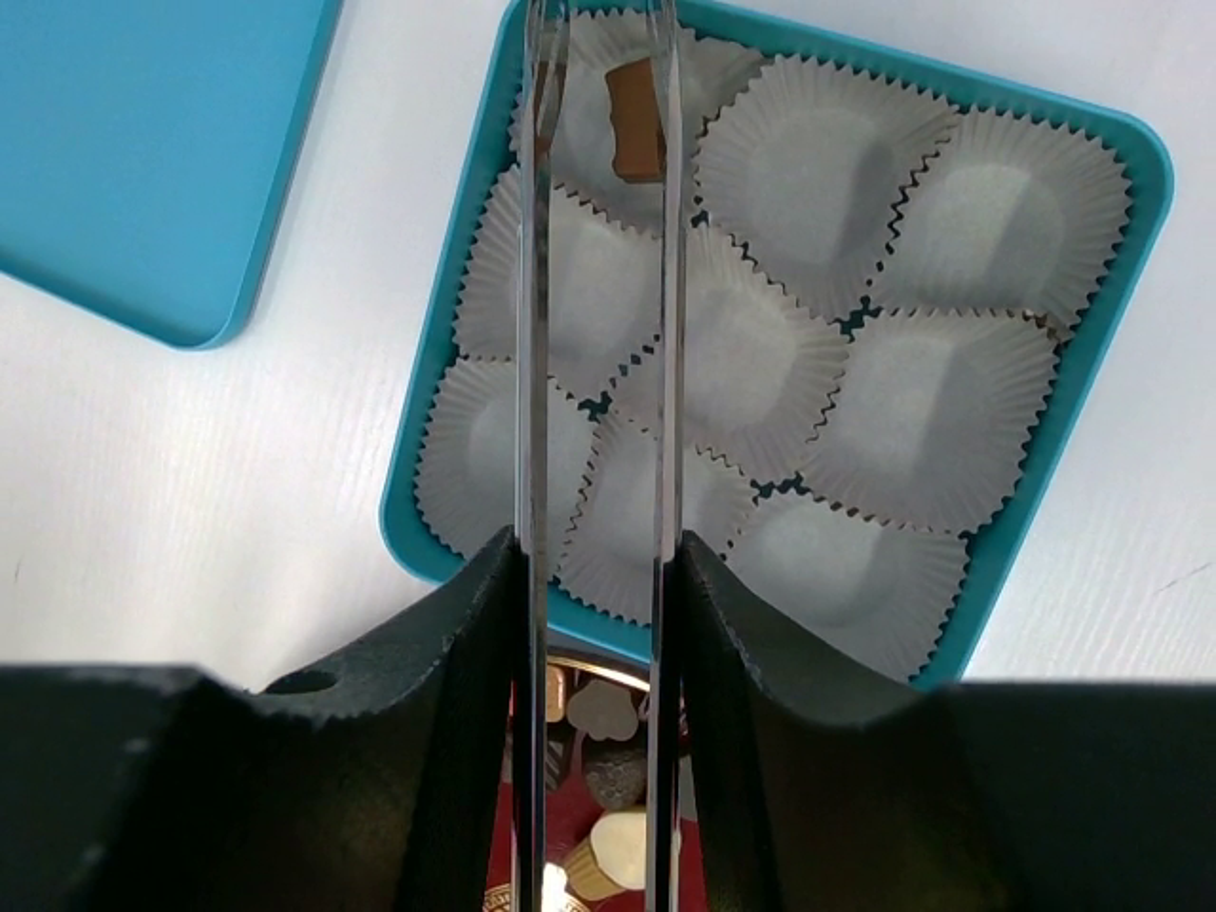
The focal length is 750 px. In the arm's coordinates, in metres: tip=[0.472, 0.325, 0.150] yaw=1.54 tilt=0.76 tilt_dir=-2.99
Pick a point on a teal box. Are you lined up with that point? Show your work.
Teal box: pixel (1137, 147)
Spot straight below the gripper: (658, 466)
Gap right in the image ≈ 0.127 m
Gap up in the image ≈ 0.093 m
Image right, in the arm's axes = (cos(yaw), sin(yaw)) = (cos(1.54), sin(1.54)) = (0.031, 1.000)
Image up, in the arm's axes = (-sin(yaw), cos(yaw)) = (-1.000, 0.031)
Move = gap right × image right + gap up × image up = 0.127 × (0.031, 1.000) + 0.093 × (-1.000, 0.031) = (-0.089, 0.130) m
Goal = tip + move = (0.472, 0.325) + (-0.089, 0.130) = (0.383, 0.455) m
Length of the move = √((-0.089)² + 0.130²) = 0.158 m
Lined up (within 0.02 m)? 0.158 ≥ 0.02, so no
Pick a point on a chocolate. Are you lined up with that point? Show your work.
Chocolate: pixel (639, 156)
Spot straight below the gripper: (658, 466)
Gap right in the image ≈ -0.005 m
Gap up in the image ≈ 0.101 m
Image right, in the arm's axes = (cos(yaw), sin(yaw)) = (cos(1.54), sin(1.54)) = (0.031, 1.000)
Image up, in the arm's axes = (-sin(yaw), cos(yaw)) = (-1.000, 0.031)
Move = gap right × image right + gap up × image up = -0.005 × (0.031, 1.000) + 0.101 × (-1.000, 0.031) = (-0.101, -0.002) m
Goal = tip + move = (0.472, 0.325) + (-0.101, -0.002) = (0.371, 0.323) m
Length of the move = √((-0.101)² + (-0.002)²) = 0.101 m
Lined up (within 0.02 m)? 0.101 ≥ 0.02, so no
